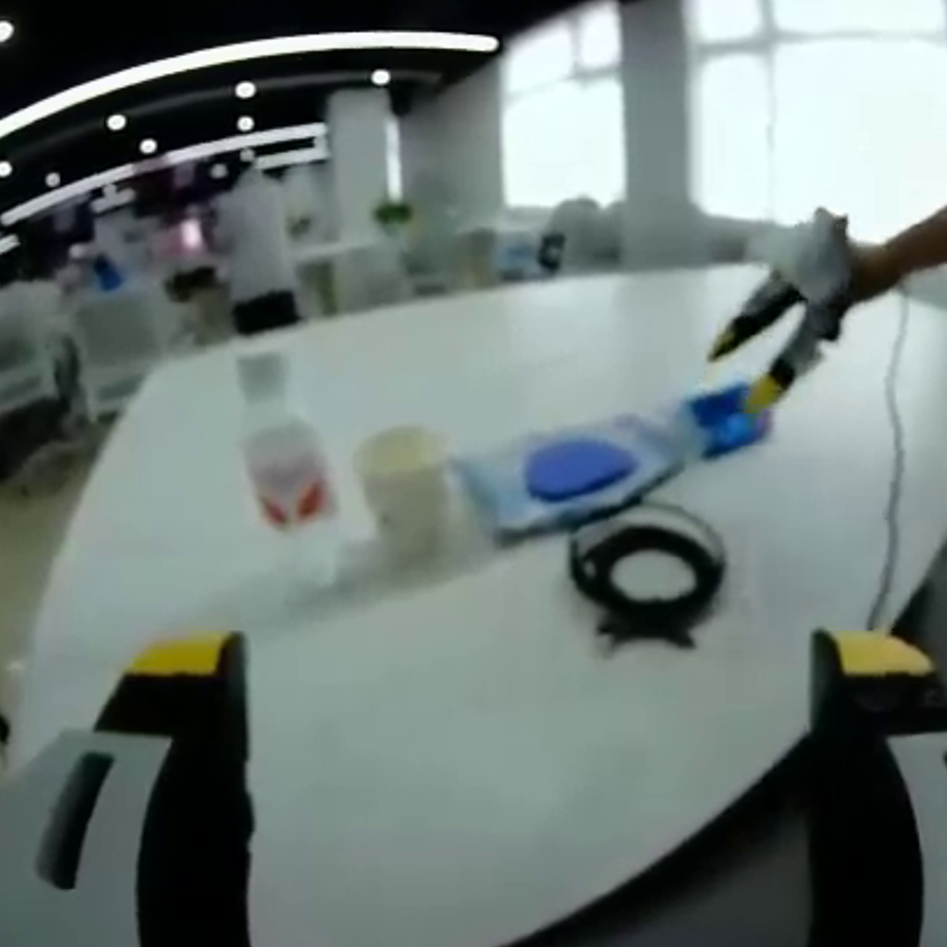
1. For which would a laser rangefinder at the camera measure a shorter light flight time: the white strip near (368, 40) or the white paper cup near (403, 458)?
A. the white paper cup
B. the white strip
A
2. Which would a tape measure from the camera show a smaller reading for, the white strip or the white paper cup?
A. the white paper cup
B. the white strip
A
